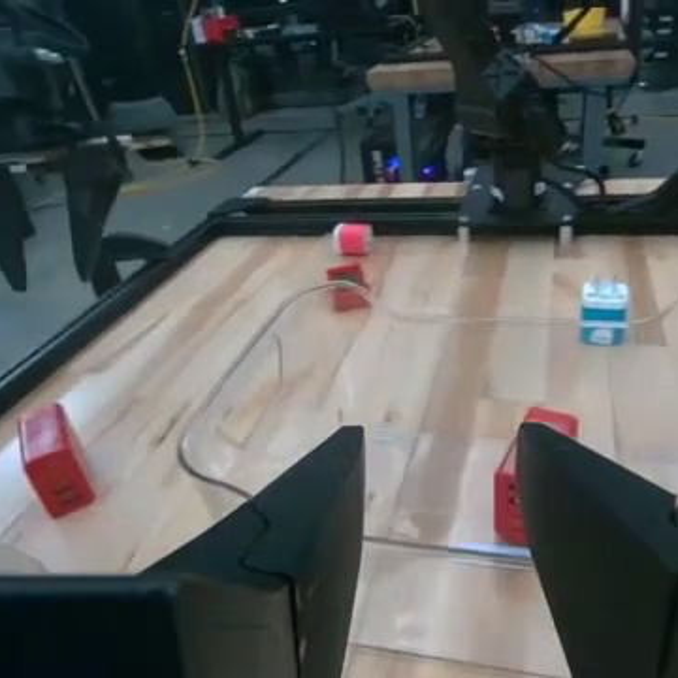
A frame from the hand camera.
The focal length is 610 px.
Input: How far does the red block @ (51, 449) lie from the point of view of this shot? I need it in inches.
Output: 14.2 inches
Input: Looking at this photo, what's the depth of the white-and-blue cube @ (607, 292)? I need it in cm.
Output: 46.6 centimetres
